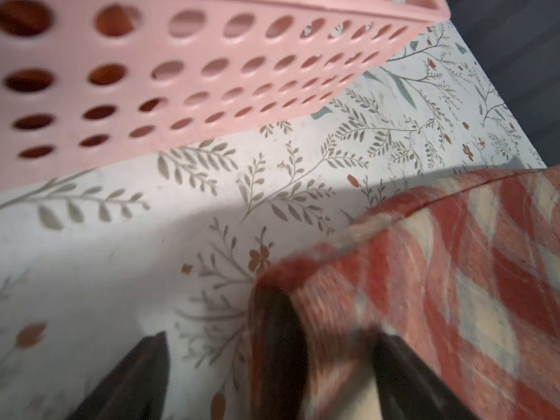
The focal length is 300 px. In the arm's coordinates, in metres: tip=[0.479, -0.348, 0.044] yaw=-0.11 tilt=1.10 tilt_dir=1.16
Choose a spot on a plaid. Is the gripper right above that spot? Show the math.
Plaid: pixel (458, 269)
Where the gripper would land: (266, 351)
Error right in the picture: about 0.141 m
Error up in the picture: about 0.046 m
Picture right, in the arm's axes = (cos(yaw), sin(yaw)) = (cos(-0.11), sin(-0.11)) = (0.994, -0.110)
Picture up, in the arm's axes = (-sin(yaw), cos(yaw)) = (0.110, 0.994)
Move = error right * picture right + error up * picture up = 0.141 * (0.994, -0.110) + 0.046 * (0.110, 0.994) = (0.145, 0.030) m
Goal = tip + move = (0.479, -0.348) + (0.145, 0.030) = (0.624, -0.318) m
Length of the move = sqrt(0.145^2 + 0.030^2) = 0.148 m
Lined up (within 0.02 m)? 0.148 >= 0.02, so no
